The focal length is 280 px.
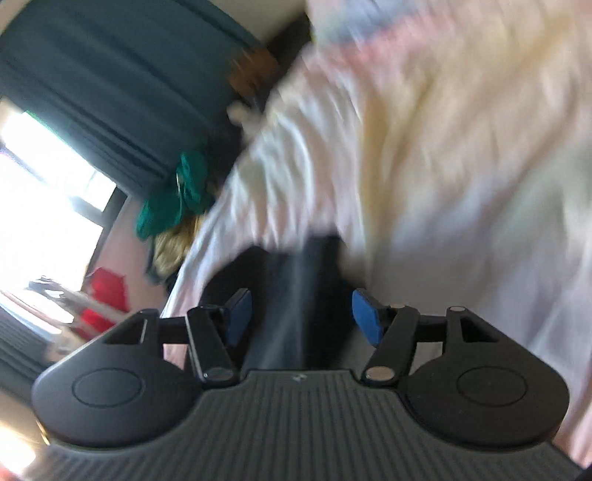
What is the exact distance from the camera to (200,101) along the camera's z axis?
4.739 ft

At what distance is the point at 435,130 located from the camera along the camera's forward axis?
0.265 metres

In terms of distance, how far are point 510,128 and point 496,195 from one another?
7.5cm

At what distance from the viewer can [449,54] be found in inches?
11.45

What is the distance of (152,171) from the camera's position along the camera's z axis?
1392mm

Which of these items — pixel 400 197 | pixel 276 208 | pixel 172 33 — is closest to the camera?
pixel 400 197

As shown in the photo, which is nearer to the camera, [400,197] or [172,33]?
[400,197]

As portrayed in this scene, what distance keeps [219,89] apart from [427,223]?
1.650m

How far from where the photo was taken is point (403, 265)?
227 millimetres

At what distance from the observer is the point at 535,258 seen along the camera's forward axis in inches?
5.64

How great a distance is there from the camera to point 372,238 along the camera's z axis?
0.871 feet

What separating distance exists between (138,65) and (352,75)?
1456 millimetres

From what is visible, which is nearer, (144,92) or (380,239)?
(380,239)

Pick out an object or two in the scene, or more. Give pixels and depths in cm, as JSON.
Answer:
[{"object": "bedsheet", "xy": [444, 148], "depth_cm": 24.8}]

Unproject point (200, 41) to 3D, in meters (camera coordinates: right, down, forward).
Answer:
(-0.639, -1.210, 1.362)

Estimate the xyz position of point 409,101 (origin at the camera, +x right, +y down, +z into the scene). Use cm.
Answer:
(14.0, -16.9, 31.2)

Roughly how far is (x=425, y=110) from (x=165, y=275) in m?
1.361

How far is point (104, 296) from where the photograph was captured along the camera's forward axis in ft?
3.472
